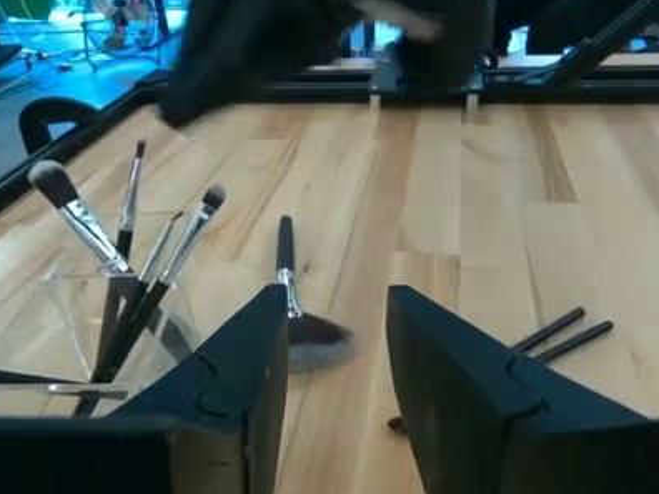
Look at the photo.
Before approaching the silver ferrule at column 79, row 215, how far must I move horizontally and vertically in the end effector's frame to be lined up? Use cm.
left by 12.2 cm, down by 3.9 cm
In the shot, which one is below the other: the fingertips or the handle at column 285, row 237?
the fingertips
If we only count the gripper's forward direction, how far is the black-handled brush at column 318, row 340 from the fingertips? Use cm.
18.3 cm
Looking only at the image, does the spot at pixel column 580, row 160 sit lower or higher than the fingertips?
higher
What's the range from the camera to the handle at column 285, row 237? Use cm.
41.0 cm
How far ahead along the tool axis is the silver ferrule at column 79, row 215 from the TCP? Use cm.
16.9 cm
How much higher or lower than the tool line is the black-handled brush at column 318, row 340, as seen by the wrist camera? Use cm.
down by 12.3 cm
